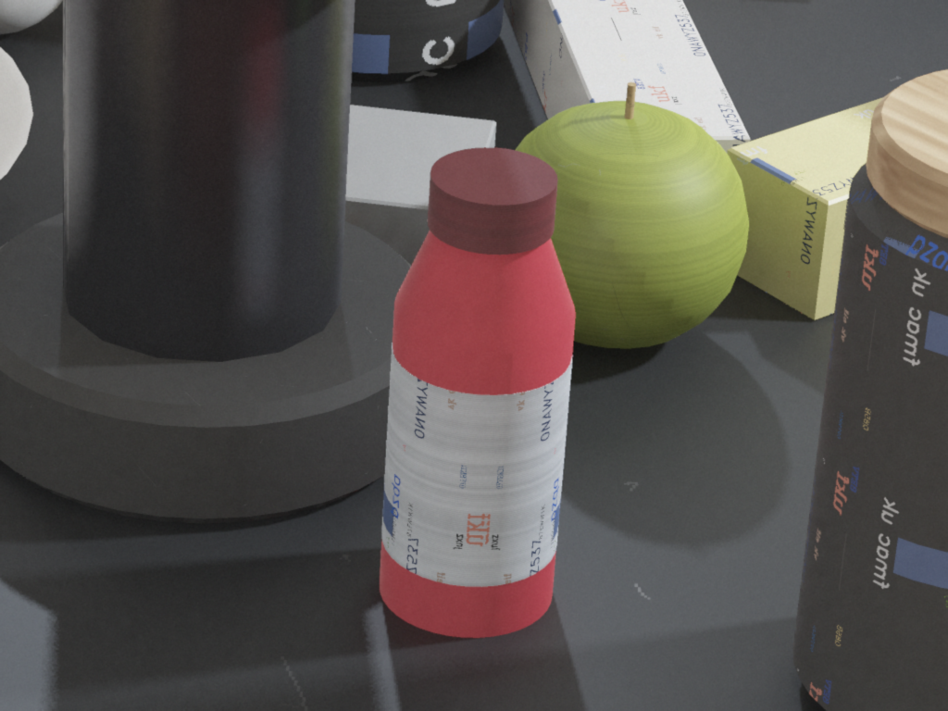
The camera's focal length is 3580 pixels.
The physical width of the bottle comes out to 4.3cm.
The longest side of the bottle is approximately 12.1cm.
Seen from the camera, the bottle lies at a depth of 84.4cm.
